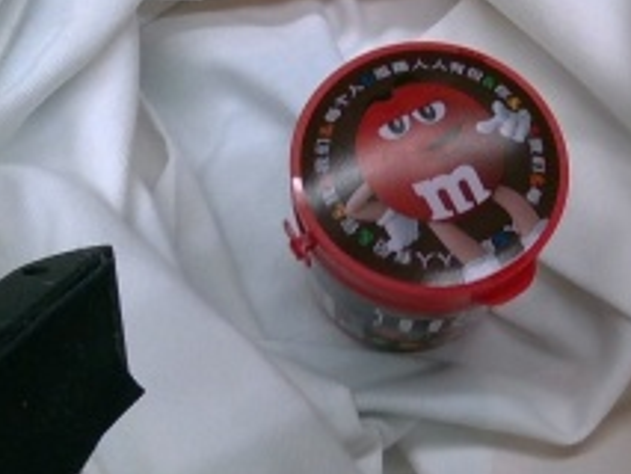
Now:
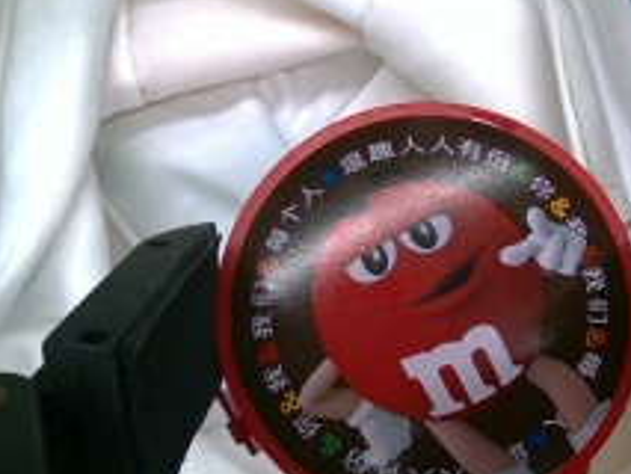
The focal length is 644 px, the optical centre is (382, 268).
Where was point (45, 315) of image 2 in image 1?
[47, 157]
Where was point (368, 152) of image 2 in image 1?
moved
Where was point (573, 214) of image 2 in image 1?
moved
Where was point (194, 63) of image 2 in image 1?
out of view
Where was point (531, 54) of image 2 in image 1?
out of view
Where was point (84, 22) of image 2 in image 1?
out of view
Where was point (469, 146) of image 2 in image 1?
moved
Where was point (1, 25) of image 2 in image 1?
out of view
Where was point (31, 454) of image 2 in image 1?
on the gripper
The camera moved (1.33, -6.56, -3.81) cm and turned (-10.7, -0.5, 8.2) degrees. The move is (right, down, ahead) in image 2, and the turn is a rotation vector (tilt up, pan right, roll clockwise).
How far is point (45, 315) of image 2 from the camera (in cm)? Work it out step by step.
Same point in image 1: (47, 157)
Lens distortion: small
With the camera's turn undone = (47, 157) rotated by (10.7, 0.5, -8.2) degrees = (18, 81)
Parallax in y = 81 - 315 = -234 px
Pixels from centre = 81 - 268 = -187 px
Depth = (focal length * move down - pixels from centre * move ahead) / parallax = (644 * (-6.56) - (-187) * (-3.81)) / (-234) = (-4224.64 - 712.47) / (-234) = -4937.11 / (-234) = 21.1 cm
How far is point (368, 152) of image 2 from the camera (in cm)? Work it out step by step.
Same point in image 1: it moved, so can't triangulate
Estimated depth ~ 9.8 cm
